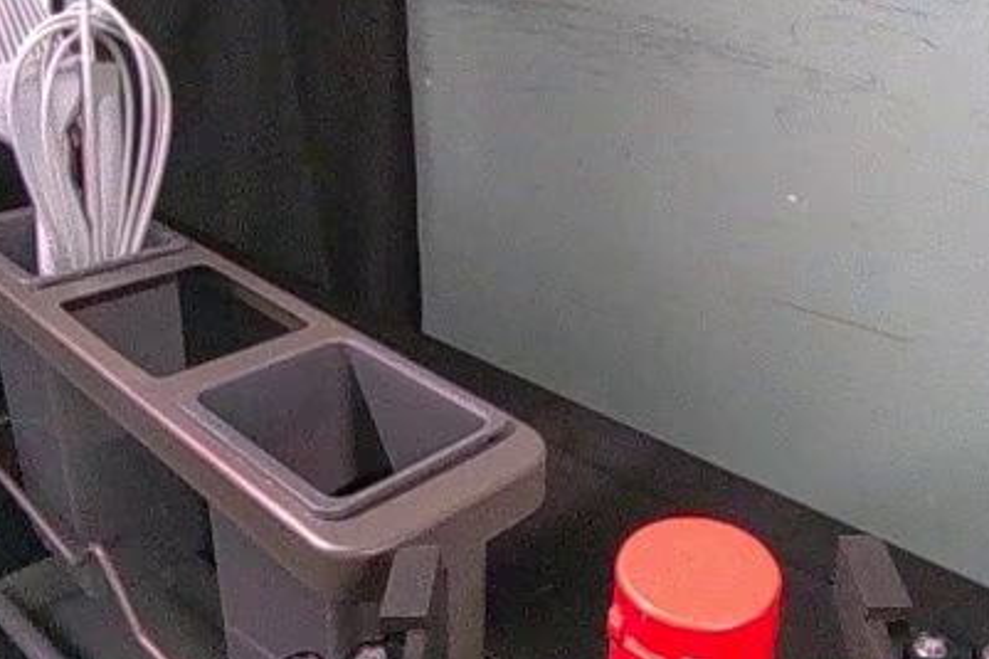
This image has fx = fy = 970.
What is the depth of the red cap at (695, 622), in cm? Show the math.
Physical span ≈ 2.8 cm
Edges: (610, 614), (775, 630)
Span in pixels = √((775 − 610)² + (630 − 614)²) = 166 px
Distance from the camera = focal length × physical span ÷ span in pixels = 970 × 2.8 ÷ 166 = 16.4 cm
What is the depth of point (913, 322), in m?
0.73
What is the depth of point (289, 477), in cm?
20.2
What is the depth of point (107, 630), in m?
0.36
